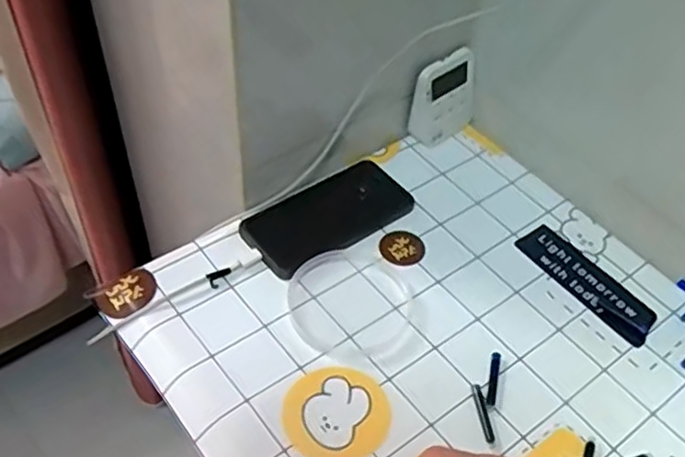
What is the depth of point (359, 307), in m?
0.547
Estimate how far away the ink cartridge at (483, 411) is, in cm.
49.4
